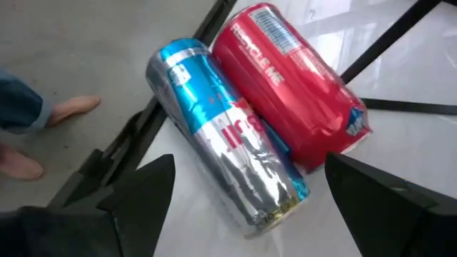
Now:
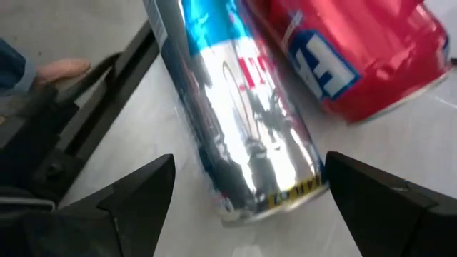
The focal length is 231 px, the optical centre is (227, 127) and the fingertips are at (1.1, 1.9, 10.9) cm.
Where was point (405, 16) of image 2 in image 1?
[333, 95]
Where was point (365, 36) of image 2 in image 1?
[308, 109]
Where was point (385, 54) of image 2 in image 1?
[323, 121]
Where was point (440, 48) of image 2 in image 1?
[358, 117]
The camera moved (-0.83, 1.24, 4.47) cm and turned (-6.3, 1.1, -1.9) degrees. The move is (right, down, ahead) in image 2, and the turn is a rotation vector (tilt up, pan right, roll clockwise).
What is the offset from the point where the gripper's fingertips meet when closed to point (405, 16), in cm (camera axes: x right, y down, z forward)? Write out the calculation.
Same point in image 1: (333, 95)
Lens distortion: small
Without the rotation = (333, 95) rotated by (6.3, -1.1, 1.9) degrees = (331, 73)
Disparity in x = 331 - 405 = -74 px
Pixels from centre = 331 - 227 = 104 px
Depth = (focal length · move right - pixels from centre · move ahead) / disparity = (231 · (-0.83) - 104 · 4.47) / (-74) = (-191.73 - 464.88) / (-74) = -656.61 / (-74) = 8.9 cm
Right of the camera = (x - centre x) · depth / focal length = (405 - 227) · 8.9 / 231 = 6.9 cm
Down from the camera = (y - centre y) · depth / focal length = (16 - 127) · 8.9 / 231 = -4.3 cm
Offset = (right, down, depth) - fingertips = (6.9, -4.3, 8.9) - (1.1, 1.9, 10.9) = (5.8, -6.2, -2.0) cm
If I closed now, would that point be between the fingertips? no
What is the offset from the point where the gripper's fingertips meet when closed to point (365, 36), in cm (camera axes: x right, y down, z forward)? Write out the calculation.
Same point in image 1: (308, 109)
Lens distortion: small
Without the rotation = (308, 109) rotated by (6.3, -1.1, 1.9) degrees = (305, 86)
Disparity in x = 305 - 365 = -60 px
Pixels from centre = 305 - 227 = 78 px
Depth = (focal length · move right - pixels from centre · move ahead) / disparity = (231 · (-0.83) - 78 · 4.47) / (-60) = (-191.73 - 348.66) / (-60) = -540.39 / (-60) = 9.0 cm
Right of the camera = (x - centre x) · depth / focal length = (365 - 227) · 9.0 / 231 = 5.4 cm
Down from the camera = (y - centre y) · depth / focal length = (36 - 127) · 9.0 / 231 = -3.5 cm
Offset = (right, down, depth) - fingertips = (5.4, -3.5, 9.0) - (1.1, 1.9, 10.9) = (4.3, -5.4, -1.9) cm
If I closed now, would that point be between the fingertips? no
